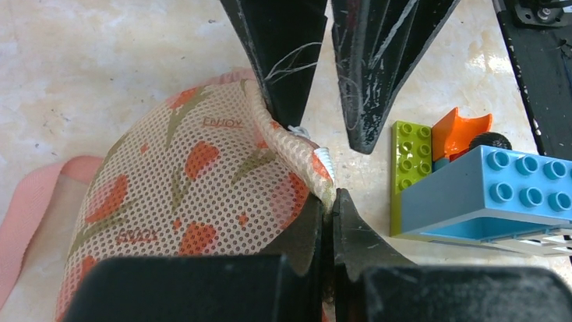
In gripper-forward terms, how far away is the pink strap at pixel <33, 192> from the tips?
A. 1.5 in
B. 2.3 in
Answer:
A. 1.5 in
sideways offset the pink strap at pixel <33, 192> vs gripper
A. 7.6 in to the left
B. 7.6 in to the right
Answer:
A. 7.6 in to the left
